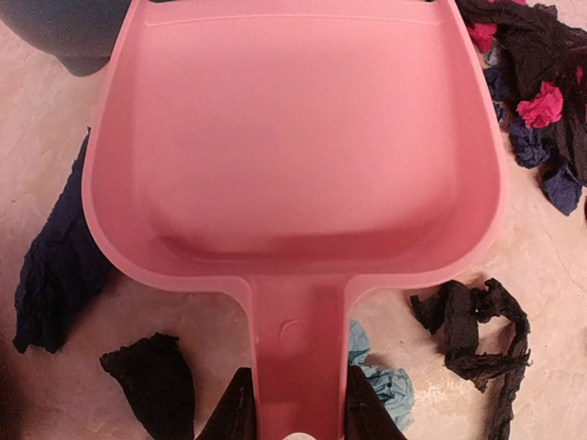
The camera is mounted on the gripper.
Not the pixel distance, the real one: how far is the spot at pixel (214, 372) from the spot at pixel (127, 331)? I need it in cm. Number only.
5.0

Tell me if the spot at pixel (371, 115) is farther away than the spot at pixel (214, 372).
No.

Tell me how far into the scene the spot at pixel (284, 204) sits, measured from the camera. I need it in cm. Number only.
11.7

